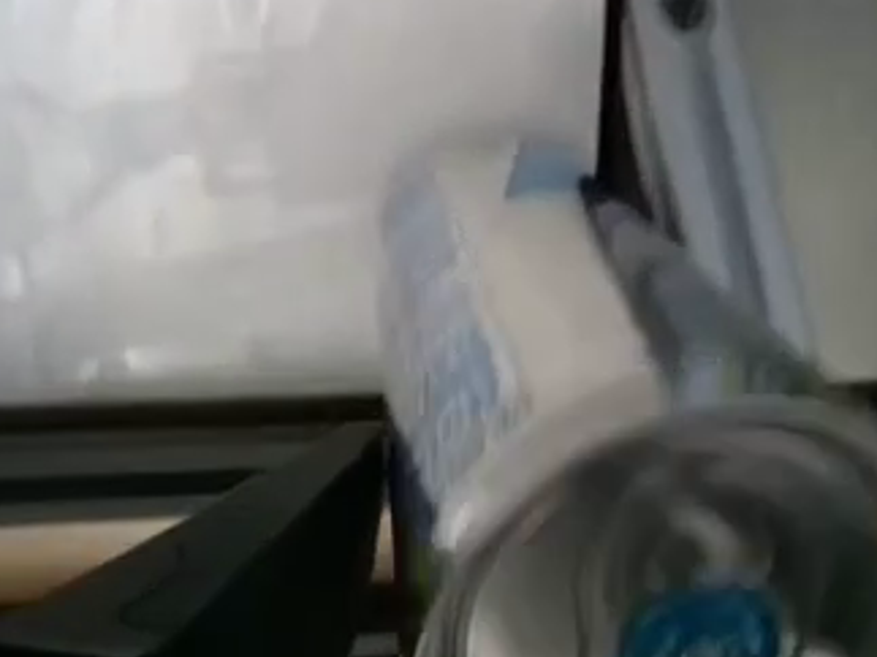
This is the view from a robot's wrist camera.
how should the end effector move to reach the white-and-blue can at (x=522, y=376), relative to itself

left 1.1 centimetres, then up 1.9 centimetres, then back 1.8 centimetres

